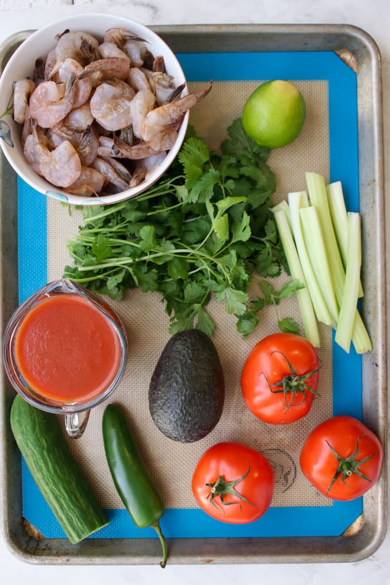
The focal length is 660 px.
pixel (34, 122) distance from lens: 19.4 inches
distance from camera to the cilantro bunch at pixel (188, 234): 21.5 inches
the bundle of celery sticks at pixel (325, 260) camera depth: 22.1 inches
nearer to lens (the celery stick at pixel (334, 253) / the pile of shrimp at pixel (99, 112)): The pile of shrimp
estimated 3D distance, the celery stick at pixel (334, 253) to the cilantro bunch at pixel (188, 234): 5.1 inches
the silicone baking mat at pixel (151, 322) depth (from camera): 22.5 inches
